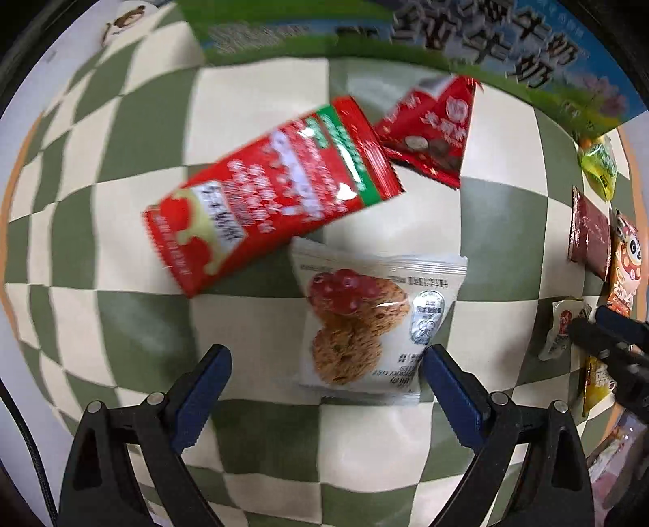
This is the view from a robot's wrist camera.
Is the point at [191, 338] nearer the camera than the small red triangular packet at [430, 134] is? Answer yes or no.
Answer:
no
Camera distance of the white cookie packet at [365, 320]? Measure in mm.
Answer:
about 114 millimeters
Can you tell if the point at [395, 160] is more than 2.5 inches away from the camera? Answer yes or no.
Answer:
yes
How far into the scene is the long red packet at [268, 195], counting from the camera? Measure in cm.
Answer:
about 11.2 centimeters
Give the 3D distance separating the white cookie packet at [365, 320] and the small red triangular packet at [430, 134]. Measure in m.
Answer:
about 0.097 meters
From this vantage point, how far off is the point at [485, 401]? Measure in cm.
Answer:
about 6.3 centimeters
